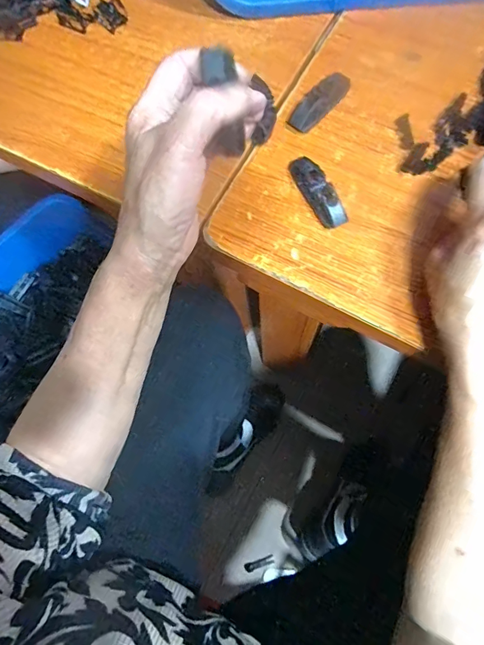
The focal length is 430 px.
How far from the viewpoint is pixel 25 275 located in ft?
2.61

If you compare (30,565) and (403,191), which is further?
(403,191)

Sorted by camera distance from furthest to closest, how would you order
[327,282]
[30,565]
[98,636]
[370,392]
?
1. [370,392]
2. [327,282]
3. [30,565]
4. [98,636]

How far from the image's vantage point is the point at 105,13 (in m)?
0.47

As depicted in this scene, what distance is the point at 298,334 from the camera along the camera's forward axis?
31.76 inches

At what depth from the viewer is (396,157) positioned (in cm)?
38.7

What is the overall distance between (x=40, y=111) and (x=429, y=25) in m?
0.40

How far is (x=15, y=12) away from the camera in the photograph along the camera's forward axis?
0.47m

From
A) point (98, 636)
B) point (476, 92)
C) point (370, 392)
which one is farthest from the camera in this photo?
point (370, 392)

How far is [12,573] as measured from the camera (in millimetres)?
248

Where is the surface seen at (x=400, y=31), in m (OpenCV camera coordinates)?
(0.161, -0.296, 0.440)

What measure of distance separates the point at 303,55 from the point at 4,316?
0.67 meters

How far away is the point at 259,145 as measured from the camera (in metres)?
0.40

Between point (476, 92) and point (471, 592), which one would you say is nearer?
point (471, 592)

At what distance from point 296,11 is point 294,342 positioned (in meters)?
0.51

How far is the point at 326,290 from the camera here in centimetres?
34.9

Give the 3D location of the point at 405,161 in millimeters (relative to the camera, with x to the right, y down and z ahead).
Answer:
(145, -142, 383)

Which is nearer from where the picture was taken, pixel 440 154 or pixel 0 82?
pixel 440 154

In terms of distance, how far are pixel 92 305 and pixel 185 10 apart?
381 mm

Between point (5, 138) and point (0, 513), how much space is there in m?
0.35

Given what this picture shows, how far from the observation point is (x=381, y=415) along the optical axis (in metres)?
0.83

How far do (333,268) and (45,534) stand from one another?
0.28m

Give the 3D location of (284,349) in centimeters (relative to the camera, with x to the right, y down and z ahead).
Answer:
(7.8, 4.9, 80.3)
